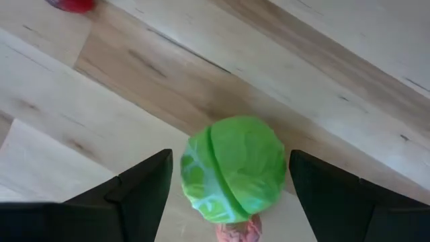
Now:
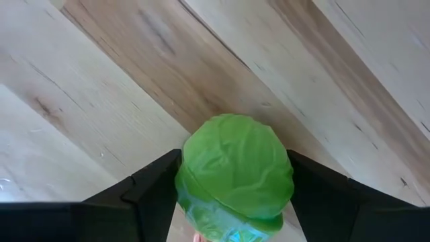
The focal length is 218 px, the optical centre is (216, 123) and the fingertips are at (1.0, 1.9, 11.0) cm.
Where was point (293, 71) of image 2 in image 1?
[270, 65]
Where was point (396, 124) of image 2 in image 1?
[381, 86]
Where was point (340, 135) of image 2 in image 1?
[329, 109]
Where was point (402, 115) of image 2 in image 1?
[384, 77]
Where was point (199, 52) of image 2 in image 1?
[186, 71]
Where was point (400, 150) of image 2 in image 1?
[392, 110]
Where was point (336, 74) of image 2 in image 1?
[309, 57]
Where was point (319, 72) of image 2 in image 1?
[293, 59]
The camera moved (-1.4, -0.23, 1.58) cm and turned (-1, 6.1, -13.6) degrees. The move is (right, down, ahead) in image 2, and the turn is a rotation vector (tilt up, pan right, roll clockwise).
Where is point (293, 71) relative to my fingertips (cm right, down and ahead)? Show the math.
Same point in image 1: (270, 65)
Lens distortion: small
With the camera's turn undone = (270, 65) rotated by (1, -6.1, 13.6) degrees = (259, 74)
Shift in x = 259 - 293 = -34 px
Pixels from centre = 259 - 216 = 43 px
Depth = (focal length * move right - pixels from centre * move ahead) / shift = (218 * (-1.4) - 43 * 1.58) / (-34) = (-305.2 - 67.94) / (-34) = -373.14 / (-34) = 11.0 cm
Right of the camera = (x - centre x) * depth / focal length = (293 - 216) * 11.0 / 218 = 3.9 cm
Down from the camera = (y - centre y) * depth / focal length = (71 - 123) * 11.0 / 218 = -2.6 cm
From the fingertips = (right, down, depth) - fingertips = (3.9, -2.6, 11.0) - (1.0, 1.9, 11.0) = (2.9, -4.5, 0.0) cm
Would the fingertips close on that exact spot? no
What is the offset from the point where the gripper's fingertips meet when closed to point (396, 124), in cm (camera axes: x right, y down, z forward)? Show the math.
Same point in image 1: (381, 86)
Lens distortion: small
With the camera's turn undone = (381, 86) rotated by (1, -6.1, 13.6) degrees = (352, 119)
Shift in x = 352 - 396 = -44 px
Pixels from centre = 352 - 216 = 136 px
Depth = (focal length * move right - pixels from centre * move ahead) / shift = (218 * (-1.4) - 136 * 1.58) / (-44) = (-305.2 - 214.88) / (-44) = -520.08 / (-44) = 11.8 cm
Right of the camera: about 9.9 cm
Down from the camera: about 0.1 cm
From the fingertips = (right, down, depth) - fingertips = (9.9, 0.1, 11.8) - (1.0, 1.9, 11.0) = (8.9, -1.8, 0.8) cm
Would the fingertips close on that exact spot? no
